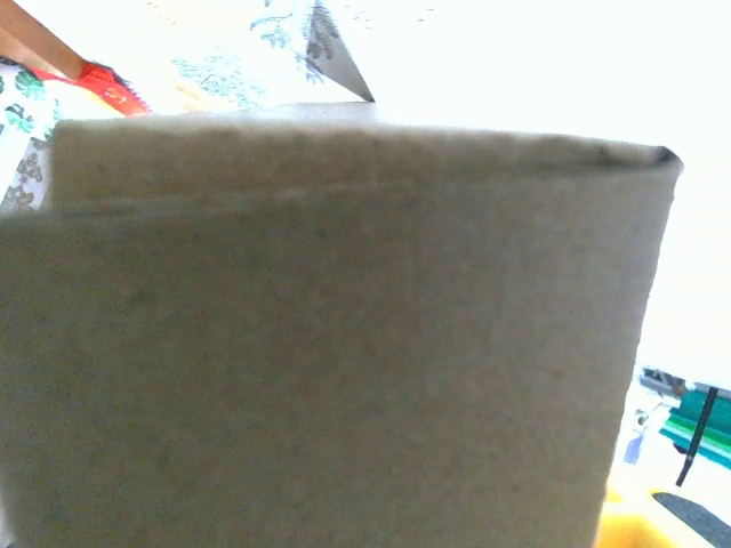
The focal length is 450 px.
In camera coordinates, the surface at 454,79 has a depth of 16.4 cm.
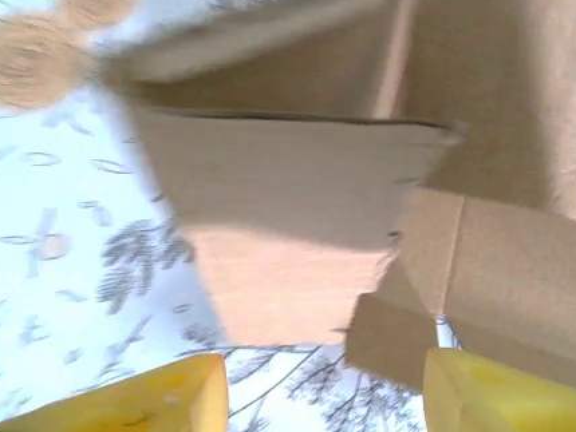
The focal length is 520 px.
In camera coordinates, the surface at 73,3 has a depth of 21.8 cm.
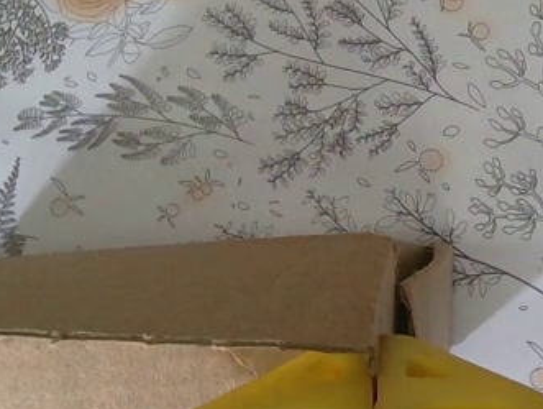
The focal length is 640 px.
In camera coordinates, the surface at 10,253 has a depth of 29.9 cm.
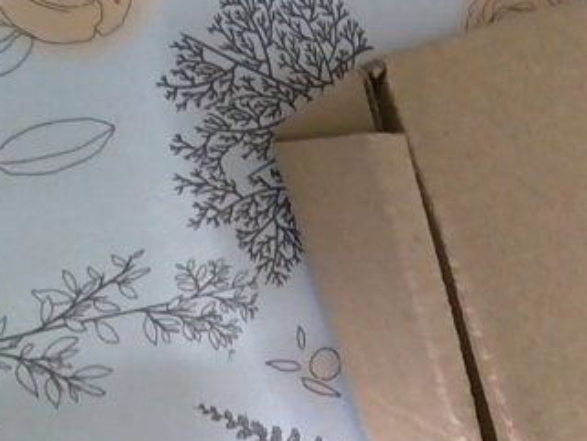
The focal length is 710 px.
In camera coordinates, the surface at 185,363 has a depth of 14.1 cm.
